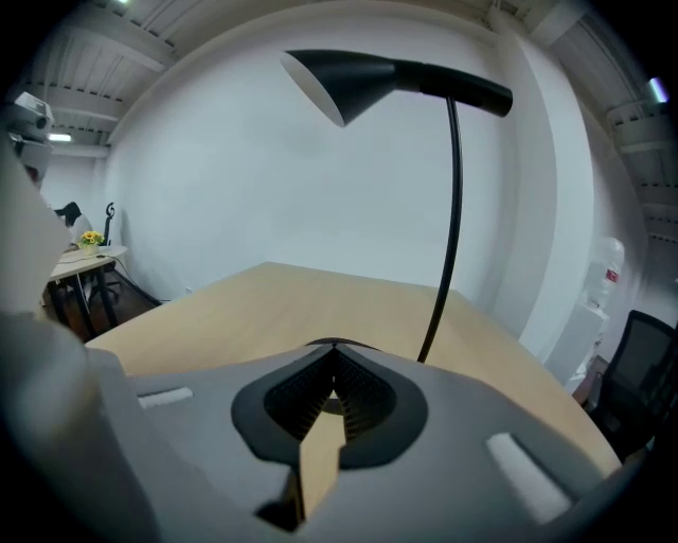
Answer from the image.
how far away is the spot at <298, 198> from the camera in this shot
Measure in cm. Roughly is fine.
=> 64 cm
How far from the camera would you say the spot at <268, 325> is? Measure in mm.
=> 297 mm
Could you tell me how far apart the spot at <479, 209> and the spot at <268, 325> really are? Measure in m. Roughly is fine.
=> 0.85 m
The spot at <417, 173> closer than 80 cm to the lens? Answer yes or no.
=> Yes
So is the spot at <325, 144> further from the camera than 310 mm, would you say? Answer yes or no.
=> Yes
